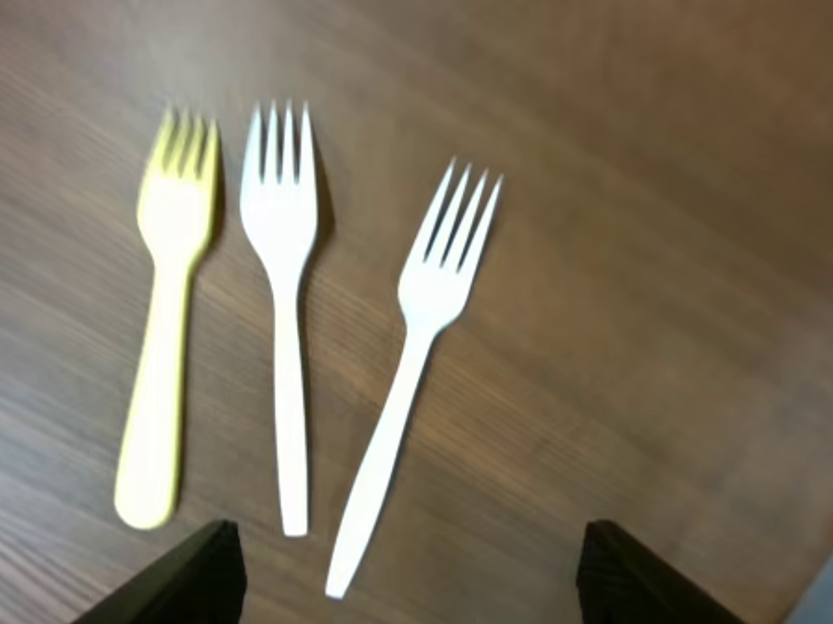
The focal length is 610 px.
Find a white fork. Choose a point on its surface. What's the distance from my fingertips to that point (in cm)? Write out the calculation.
Where the fingertips would meet: pixel (411, 549), depth ≈ 9.5 cm
White fork: pixel (447, 247), depth ≈ 23.6 cm
Ahead = object depth - fingertip depth = 23.6 - 9.5 = 14.1 cm
Right of the fingertips ≈ 1.3 cm
Down from the fingertips ≈ -6.8 cm
Total distance = √(ahead² + right² + down²) = √(14.1² + 1.3² + (-6.8)²) = 15.7 cm
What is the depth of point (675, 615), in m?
0.06
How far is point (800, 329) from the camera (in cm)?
25.5
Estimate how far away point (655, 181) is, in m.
0.24
